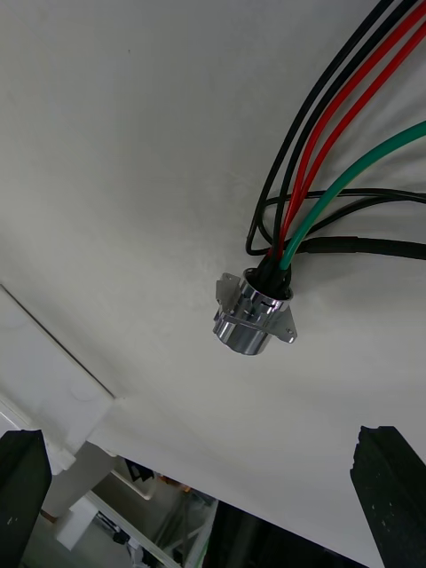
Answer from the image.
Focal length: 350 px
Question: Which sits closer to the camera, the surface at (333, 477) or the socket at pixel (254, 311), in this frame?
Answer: The socket at pixel (254, 311).

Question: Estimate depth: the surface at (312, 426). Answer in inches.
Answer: 9 in.

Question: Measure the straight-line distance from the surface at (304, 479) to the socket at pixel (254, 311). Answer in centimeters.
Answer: 21 cm.

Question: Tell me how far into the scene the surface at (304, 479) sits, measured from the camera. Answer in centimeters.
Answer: 27 cm.

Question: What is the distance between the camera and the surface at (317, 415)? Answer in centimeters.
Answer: 21 cm.

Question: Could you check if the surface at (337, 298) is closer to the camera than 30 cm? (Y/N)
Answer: Y.

